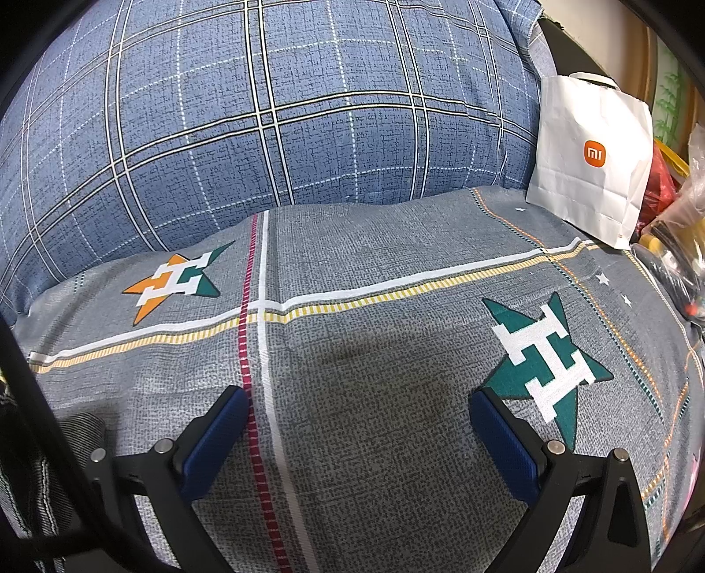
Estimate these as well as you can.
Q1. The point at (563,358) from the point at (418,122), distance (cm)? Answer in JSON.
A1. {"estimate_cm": 26.1}

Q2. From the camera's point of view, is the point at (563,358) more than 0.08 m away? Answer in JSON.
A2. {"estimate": true}

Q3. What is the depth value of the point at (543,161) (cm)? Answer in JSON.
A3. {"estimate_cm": 27.4}

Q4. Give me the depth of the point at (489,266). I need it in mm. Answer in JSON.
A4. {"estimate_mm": 180}

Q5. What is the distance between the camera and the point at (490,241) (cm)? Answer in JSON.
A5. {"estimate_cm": 20.5}

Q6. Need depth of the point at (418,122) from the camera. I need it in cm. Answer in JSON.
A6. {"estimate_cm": 23.6}

